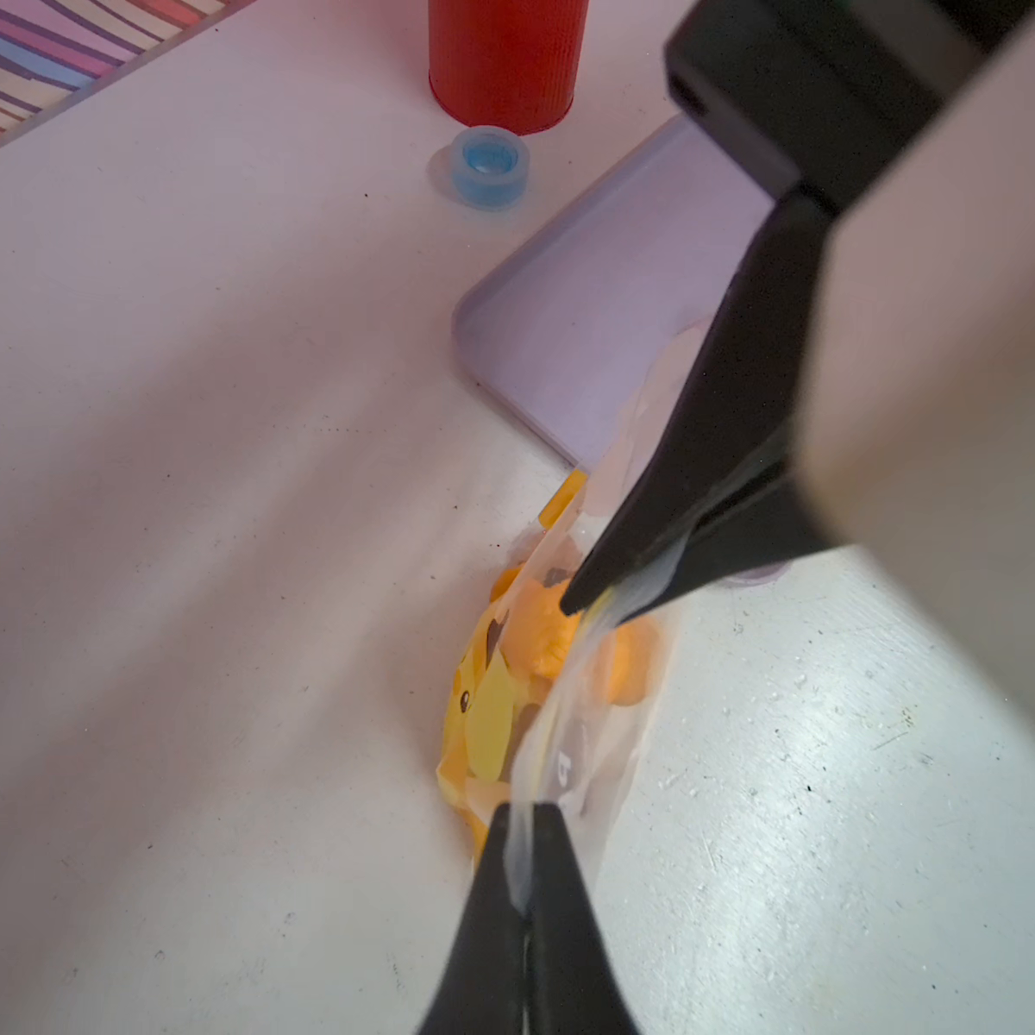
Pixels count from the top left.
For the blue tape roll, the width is 5 cm.
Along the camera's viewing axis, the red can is 37 cm out.
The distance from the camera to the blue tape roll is 38 cm.
